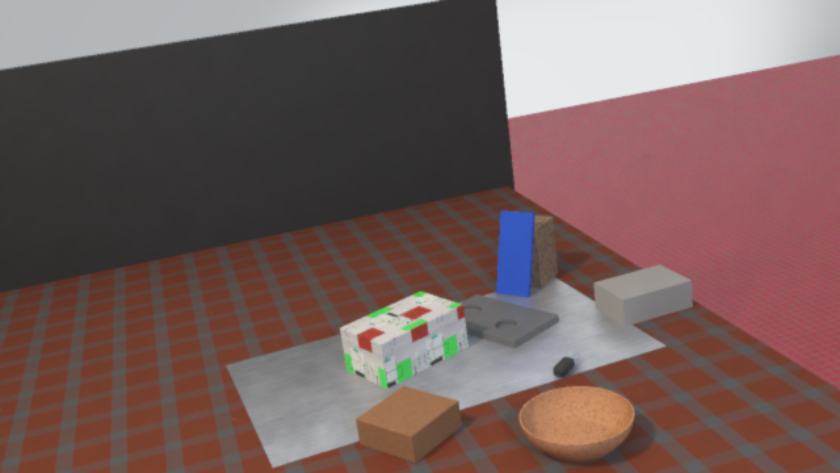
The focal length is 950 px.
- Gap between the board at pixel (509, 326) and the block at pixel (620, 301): 2.1 inches
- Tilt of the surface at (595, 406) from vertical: 36 degrees
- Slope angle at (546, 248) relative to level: 90 degrees
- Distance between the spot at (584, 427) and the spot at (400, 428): 6.6 inches
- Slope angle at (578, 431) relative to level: 0 degrees
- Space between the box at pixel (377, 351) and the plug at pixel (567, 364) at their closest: 4.6 inches
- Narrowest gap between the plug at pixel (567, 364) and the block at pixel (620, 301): 3.7 inches
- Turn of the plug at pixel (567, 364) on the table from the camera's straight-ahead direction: 37 degrees
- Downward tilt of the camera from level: 19 degrees
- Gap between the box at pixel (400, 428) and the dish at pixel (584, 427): 2.5 inches
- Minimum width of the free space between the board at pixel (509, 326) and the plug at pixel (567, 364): 2.7 inches
